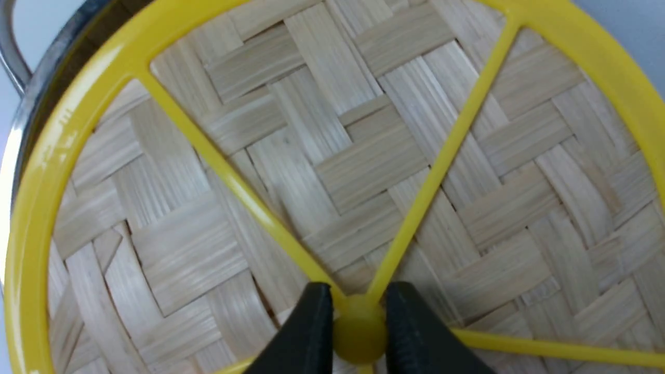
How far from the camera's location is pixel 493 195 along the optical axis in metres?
0.136

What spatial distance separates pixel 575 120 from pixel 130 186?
13.5 cm

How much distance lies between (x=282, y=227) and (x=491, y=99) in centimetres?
7.4

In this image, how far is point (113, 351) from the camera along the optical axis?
0.132m

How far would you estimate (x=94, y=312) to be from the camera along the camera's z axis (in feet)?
0.447

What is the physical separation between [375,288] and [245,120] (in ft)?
0.207

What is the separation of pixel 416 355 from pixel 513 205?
0.226 ft

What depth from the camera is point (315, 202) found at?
13.6 centimetres

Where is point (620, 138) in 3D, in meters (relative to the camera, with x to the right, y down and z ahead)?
(0.084, -0.017, 0.144)

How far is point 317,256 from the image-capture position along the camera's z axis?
13.3 centimetres

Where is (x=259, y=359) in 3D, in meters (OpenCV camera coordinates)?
(-0.014, 0.028, 0.082)

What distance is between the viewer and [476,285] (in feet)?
0.437

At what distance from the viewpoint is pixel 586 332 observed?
0.132m

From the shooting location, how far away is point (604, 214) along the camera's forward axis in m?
0.136

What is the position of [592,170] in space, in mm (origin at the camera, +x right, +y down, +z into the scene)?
(73, -7, 139)

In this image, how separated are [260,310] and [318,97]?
0.065 m

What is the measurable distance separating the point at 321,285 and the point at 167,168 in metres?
0.062

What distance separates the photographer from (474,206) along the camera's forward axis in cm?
13.6
